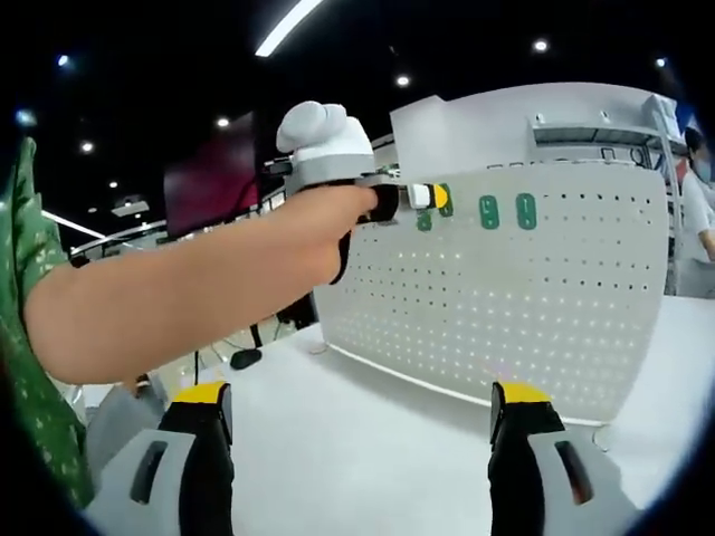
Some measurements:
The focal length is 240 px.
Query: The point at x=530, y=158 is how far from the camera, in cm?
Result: 177.2 centimetres, roughly.
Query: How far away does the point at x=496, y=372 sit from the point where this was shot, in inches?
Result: Its depth is about 12.0 inches.
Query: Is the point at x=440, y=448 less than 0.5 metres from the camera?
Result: Yes
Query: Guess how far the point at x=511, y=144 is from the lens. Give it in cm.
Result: 186.6 centimetres.
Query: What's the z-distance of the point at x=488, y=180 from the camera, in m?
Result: Roughly 0.253 metres from the viewpoint.
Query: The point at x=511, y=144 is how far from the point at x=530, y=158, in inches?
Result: It comes to 10.0 inches.
